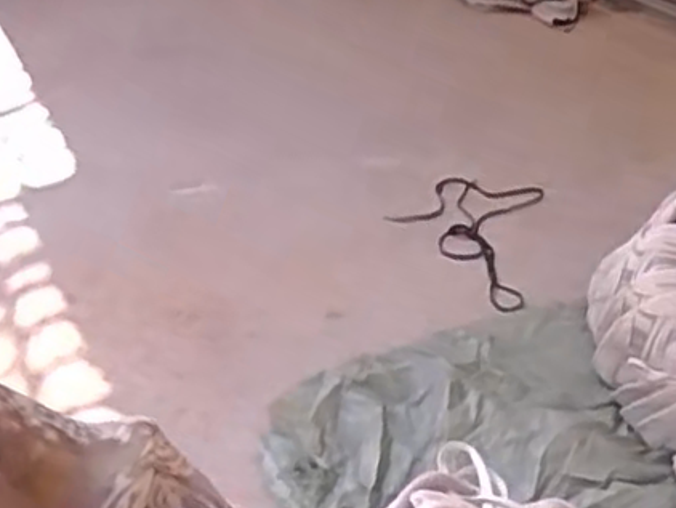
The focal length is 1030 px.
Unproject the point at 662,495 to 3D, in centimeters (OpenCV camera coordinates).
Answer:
(31.1, 23.3, 95.1)

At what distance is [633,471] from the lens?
0.980m

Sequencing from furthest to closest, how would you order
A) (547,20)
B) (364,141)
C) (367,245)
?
(547,20)
(364,141)
(367,245)

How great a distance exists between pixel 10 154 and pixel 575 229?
115.4 centimetres

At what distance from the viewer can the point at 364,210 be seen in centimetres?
164.0

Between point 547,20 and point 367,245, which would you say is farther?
point 547,20

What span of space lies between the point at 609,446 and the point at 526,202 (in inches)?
24.93

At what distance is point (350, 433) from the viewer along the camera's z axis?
1.121 m

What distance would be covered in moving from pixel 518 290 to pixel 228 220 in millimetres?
556

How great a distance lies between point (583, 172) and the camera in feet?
5.750

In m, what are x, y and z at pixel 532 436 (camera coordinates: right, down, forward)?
(0.200, 0.188, 1.039)

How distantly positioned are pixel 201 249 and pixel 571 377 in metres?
0.669

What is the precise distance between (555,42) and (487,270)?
3.369ft

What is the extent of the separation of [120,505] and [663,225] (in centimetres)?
92.6

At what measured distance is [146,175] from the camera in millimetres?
1865

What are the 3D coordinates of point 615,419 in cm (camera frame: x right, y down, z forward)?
(30.6, 18.2, 110.0)

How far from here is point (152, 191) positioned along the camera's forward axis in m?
1.781

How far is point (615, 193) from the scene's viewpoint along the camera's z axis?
1571mm

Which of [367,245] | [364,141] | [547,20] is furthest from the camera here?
[547,20]

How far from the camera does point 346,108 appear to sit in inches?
81.55

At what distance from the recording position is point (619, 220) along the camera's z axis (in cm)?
145.2

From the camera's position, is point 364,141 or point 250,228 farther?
point 364,141
